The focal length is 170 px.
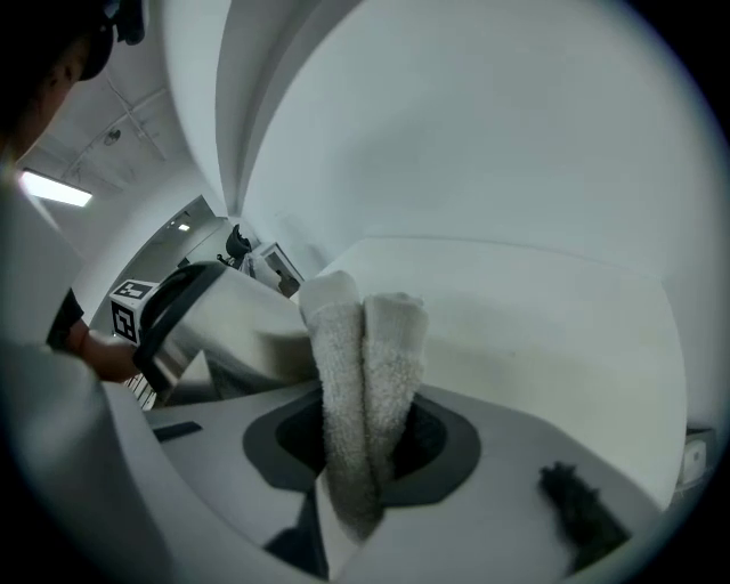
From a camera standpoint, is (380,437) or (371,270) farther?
(371,270)

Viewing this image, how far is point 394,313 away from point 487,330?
0.601ft

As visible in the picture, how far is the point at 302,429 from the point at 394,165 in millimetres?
438

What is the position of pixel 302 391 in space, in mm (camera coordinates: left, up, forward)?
(31, -51, 76)

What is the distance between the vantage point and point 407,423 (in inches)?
2.78

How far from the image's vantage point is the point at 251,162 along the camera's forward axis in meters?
0.792

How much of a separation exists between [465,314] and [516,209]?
8.15 inches

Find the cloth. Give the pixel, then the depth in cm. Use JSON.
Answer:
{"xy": [365, 364], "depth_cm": 7.4}

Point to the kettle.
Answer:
[228,319]

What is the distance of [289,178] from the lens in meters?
0.655

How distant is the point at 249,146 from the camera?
26.61 inches

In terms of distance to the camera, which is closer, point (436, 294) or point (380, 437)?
point (380, 437)

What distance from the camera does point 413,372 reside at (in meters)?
0.072

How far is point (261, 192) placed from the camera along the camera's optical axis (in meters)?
1.002

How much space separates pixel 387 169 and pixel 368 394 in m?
0.428

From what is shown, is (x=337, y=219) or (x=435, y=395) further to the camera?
(x=337, y=219)

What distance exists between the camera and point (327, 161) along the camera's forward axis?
17.44 inches

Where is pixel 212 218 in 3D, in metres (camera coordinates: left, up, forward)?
(3.256, 1.523, 2.798)

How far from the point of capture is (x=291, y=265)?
1.933m
